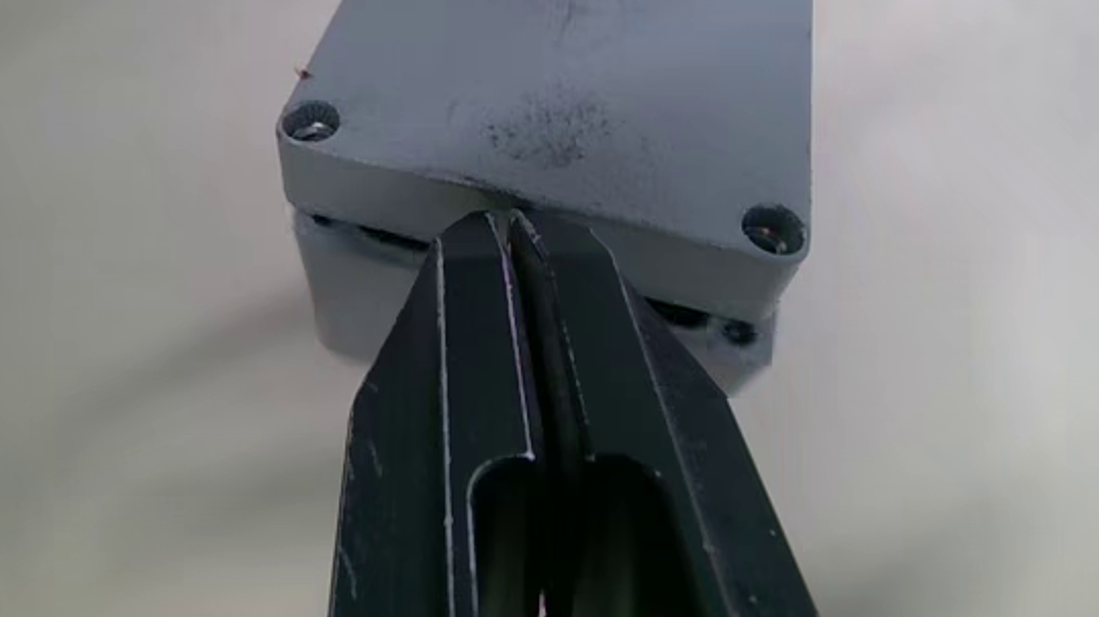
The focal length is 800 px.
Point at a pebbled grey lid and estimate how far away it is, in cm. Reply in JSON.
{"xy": [577, 72], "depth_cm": 10.8}
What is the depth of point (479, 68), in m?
0.106
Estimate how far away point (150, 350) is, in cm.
14.2
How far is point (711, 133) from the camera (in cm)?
10.4
